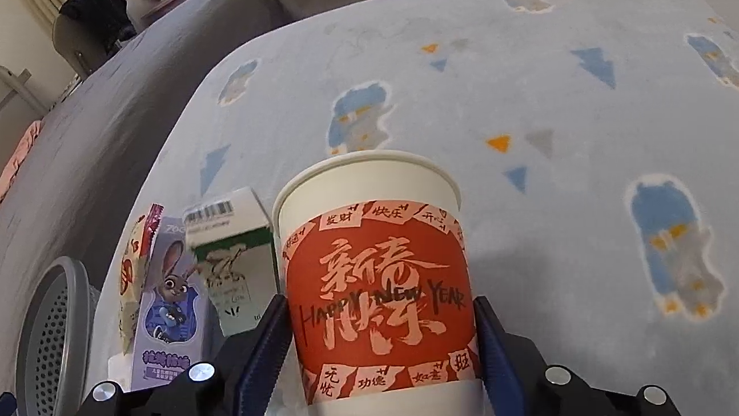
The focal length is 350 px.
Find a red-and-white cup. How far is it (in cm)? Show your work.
Pixel: (369, 230)
Edge pixels: (290, 307), (467, 277)
Span in the image = √((467 − 290)² + (307 − 277)²) = 180 px
Actual span ≈ 5.4 cm
Depth = focal length × actual span / span in the image = 350 × 5.4 / 180 = 10.5 cm
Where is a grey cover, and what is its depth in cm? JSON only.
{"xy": [84, 166], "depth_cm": 45.6}
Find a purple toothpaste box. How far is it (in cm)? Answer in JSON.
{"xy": [172, 333], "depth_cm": 17.1}
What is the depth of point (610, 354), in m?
0.129
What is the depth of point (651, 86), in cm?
19.3
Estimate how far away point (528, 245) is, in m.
0.171
